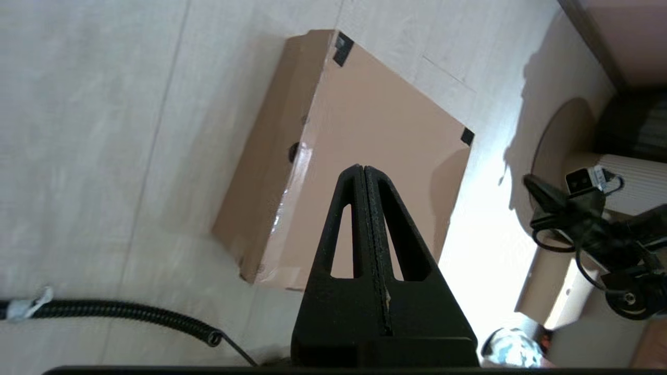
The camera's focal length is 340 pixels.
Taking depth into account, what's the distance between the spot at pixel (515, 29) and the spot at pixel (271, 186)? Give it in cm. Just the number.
75.1
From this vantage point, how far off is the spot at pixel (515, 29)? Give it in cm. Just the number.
80.8
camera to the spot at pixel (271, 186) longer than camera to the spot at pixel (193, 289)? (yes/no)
No
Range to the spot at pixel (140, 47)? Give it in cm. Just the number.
39.7
